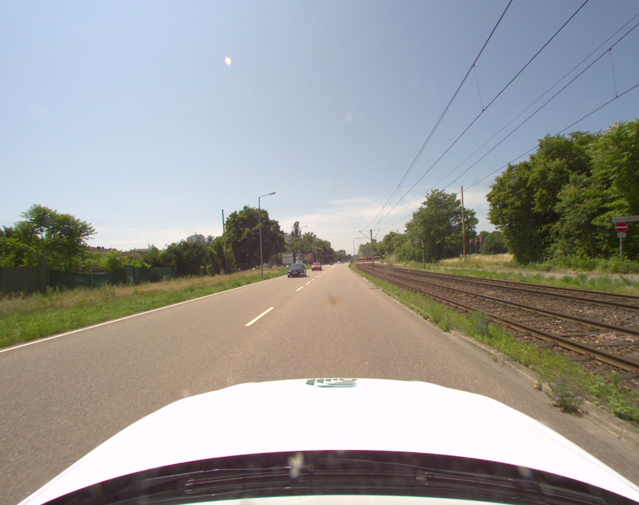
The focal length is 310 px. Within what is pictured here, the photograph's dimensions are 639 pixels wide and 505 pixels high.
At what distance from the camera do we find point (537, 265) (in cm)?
2575

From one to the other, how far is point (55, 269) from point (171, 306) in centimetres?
1360

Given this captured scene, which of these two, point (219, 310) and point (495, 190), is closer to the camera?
point (219, 310)

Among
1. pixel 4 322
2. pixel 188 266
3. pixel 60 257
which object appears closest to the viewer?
pixel 4 322

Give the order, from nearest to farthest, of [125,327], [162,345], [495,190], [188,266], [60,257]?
1. [162,345]
2. [125,327]
3. [60,257]
4. [495,190]
5. [188,266]

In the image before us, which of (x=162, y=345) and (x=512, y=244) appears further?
(x=512, y=244)

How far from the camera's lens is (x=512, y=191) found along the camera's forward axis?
27654 mm

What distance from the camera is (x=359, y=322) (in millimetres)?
7835

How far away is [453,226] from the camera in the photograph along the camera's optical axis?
52220mm

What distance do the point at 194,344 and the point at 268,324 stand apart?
6.60 feet

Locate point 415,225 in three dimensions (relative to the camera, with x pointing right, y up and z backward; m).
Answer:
(19.02, 5.16, -61.83)

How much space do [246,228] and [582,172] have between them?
197 ft

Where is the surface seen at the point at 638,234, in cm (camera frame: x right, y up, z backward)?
(2113, 119, -2035)

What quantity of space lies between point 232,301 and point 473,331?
9779 millimetres

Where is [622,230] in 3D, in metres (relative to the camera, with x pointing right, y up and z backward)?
(18.13, 1.30, -18.37)

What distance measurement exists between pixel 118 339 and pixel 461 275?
22.9 metres

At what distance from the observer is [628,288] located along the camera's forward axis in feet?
33.8

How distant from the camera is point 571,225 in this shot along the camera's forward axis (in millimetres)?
22323

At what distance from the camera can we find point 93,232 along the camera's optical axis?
872 inches

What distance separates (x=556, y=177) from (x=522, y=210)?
6.74 m

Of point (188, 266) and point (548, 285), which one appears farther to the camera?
point (188, 266)

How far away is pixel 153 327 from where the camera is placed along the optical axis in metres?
8.00

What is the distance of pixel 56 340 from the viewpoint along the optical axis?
272 inches
